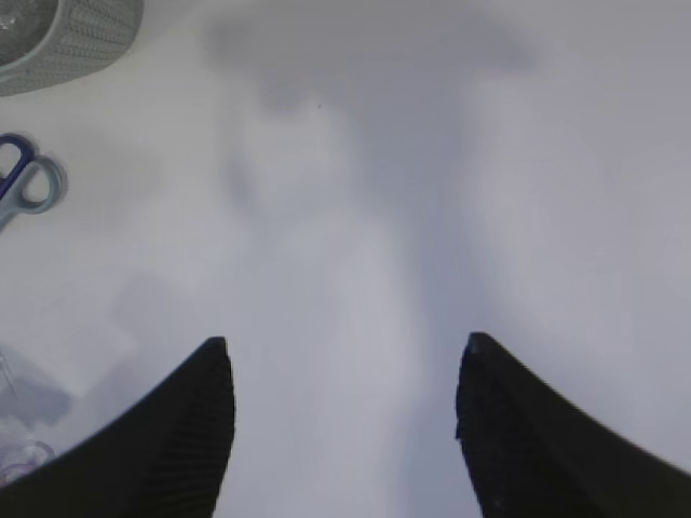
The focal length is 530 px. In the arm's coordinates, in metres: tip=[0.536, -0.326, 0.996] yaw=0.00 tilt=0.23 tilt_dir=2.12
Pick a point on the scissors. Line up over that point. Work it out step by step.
Scissors: pixel (29, 164)
Going straight down, the gripper lands at: (377, 207)
Gap right in the picture ≈ -0.207 m
Gap up in the picture ≈ 0.023 m
Picture right, in the arm's axes = (cos(yaw), sin(yaw)) = (cos(0.00), sin(0.00)) = (1.000, 0.000)
Picture up, in the arm's axes = (-sin(yaw), cos(yaw)) = (0.000, 1.000)
Move = gap right × picture right + gap up × picture up = -0.207 × (1.000, 0.000) + 0.023 × (0.000, 1.000) = (-0.207, 0.023) m
Goal = tip + move = (0.536, -0.326) + (-0.207, 0.023) = (0.329, -0.303) m
Length of the move = √((-0.207)² + 0.023²) = 0.208 m
Already lined up (within 0.02 m)? 0.208 ≥ 0.02, so no
